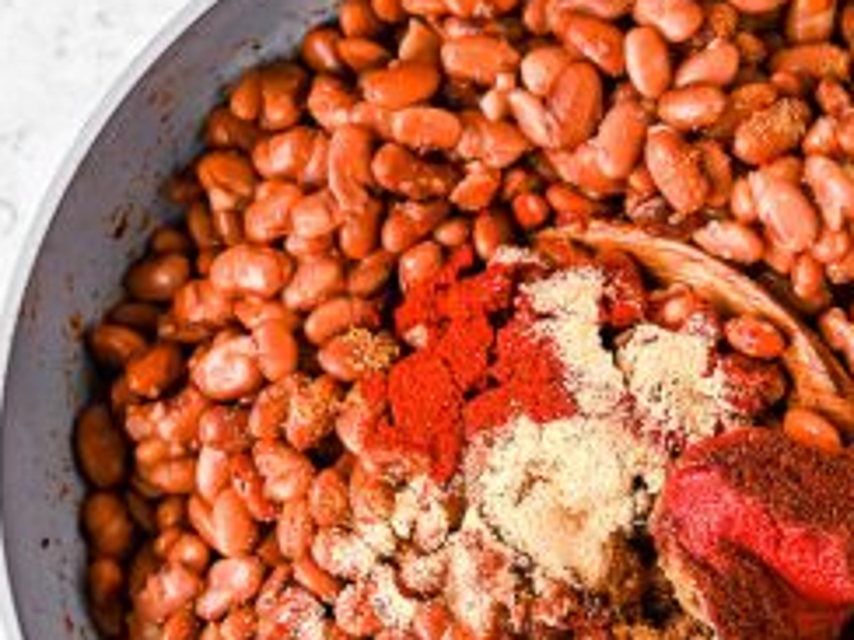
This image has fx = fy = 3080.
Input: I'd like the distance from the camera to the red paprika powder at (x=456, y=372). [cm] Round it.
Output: 67 cm
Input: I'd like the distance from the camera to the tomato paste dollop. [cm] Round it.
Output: 65 cm
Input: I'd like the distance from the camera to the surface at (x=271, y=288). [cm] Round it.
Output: 70 cm
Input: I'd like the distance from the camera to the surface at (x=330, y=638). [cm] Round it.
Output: 68 cm
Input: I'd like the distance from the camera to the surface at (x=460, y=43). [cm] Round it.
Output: 69 cm
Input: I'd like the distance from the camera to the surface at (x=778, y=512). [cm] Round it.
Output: 65 cm
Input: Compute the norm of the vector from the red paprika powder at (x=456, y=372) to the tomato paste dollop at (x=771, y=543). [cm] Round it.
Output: 8 cm
